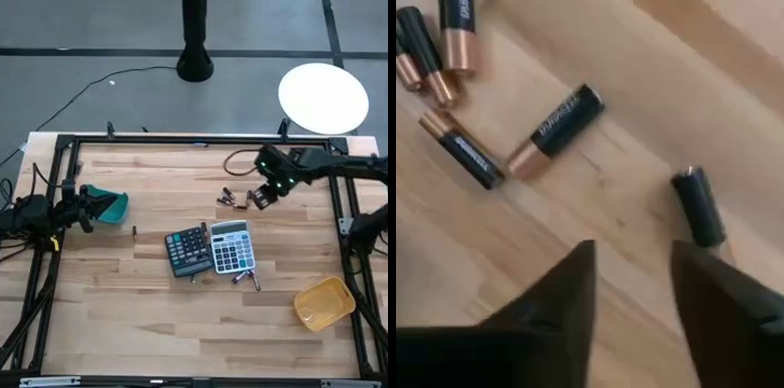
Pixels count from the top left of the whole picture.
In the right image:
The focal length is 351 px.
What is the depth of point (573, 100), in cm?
14.6
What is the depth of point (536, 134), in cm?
15.0
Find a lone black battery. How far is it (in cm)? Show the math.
Location: (698, 208)
Edge pixels: (685, 171), (715, 246)
Size in the image = √((715 − 685)² + (246 − 171)²) = 81 px
Physical size ≈ 3.5 cm
Distance = focal length × physical size / size in the image = 351 × 3.5 / 81 = 15.2 cm
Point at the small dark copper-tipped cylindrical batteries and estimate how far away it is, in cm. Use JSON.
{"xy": [442, 88], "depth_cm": 15.1}
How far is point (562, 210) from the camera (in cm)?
15.8
